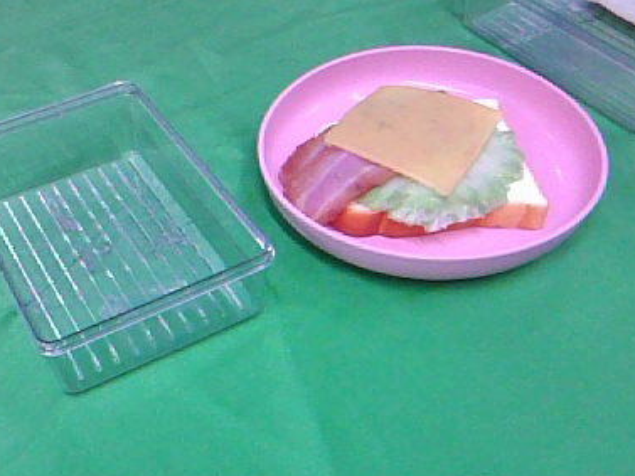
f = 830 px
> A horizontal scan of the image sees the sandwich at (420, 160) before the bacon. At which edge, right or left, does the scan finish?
left
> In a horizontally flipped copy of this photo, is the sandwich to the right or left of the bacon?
left
